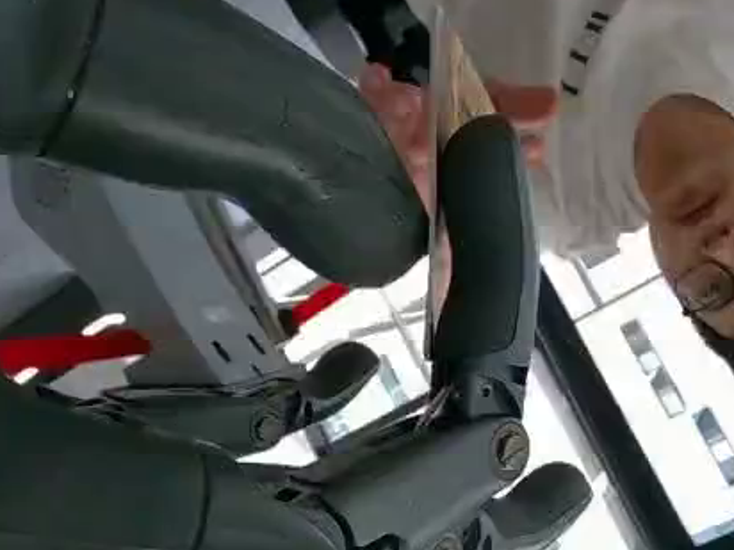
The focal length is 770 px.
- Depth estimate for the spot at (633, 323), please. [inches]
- 130.9 in
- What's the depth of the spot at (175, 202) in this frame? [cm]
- 152.0 cm
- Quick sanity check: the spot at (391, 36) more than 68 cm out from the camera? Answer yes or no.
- yes
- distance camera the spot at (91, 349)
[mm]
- 1278 mm
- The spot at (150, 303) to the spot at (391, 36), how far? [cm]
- 58.8 cm
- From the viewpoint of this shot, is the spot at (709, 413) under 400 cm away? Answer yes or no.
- yes
